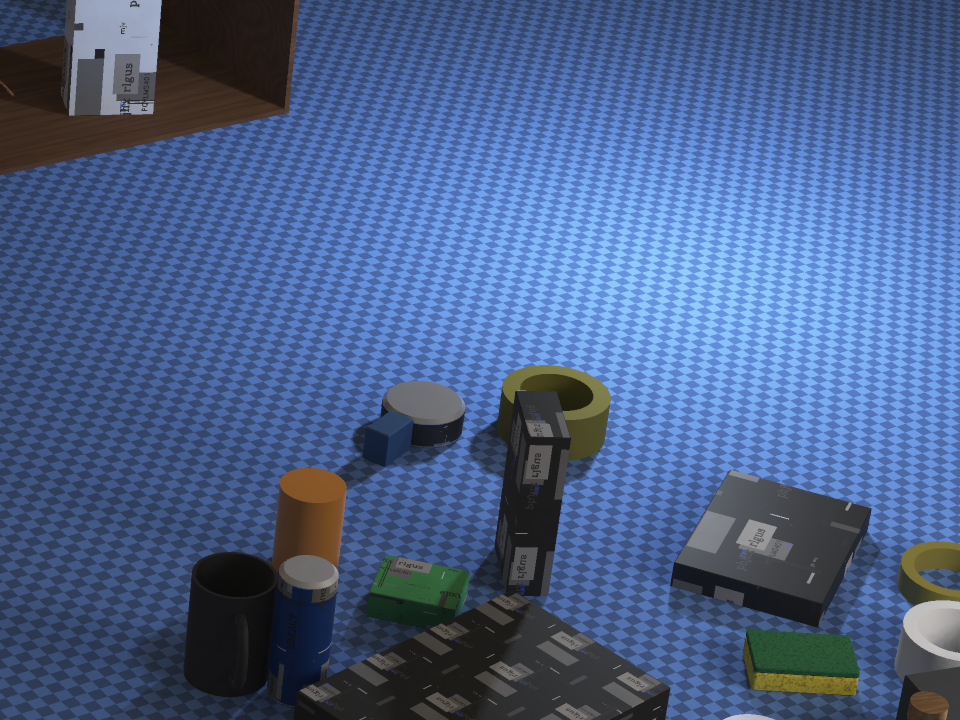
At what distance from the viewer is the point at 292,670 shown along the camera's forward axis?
316.7 cm

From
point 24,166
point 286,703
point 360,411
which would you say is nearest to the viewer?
point 286,703

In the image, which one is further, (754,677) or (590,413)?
(590,413)

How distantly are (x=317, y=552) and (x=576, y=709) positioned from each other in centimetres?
34.1

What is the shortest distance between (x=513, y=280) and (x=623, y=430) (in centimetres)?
32.9

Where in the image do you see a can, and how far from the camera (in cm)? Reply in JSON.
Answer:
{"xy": [427, 412], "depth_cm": 361.0}

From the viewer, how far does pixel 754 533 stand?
11.450 ft

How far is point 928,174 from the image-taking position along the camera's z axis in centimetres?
432.1

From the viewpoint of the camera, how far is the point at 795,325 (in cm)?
394.0

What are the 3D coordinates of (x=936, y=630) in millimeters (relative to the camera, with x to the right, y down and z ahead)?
(433, 256, 3382)

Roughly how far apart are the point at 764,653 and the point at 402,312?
73.1 centimetres

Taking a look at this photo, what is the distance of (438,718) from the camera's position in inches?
122.60

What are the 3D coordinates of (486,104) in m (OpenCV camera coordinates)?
(0.008, -0.312, 4.353)

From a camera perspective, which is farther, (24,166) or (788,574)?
(24,166)

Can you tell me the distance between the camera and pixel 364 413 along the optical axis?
3664 millimetres

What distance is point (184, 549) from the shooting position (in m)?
3.399

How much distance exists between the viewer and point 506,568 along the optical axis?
3.399 m

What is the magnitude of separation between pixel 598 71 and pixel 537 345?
73.6 cm
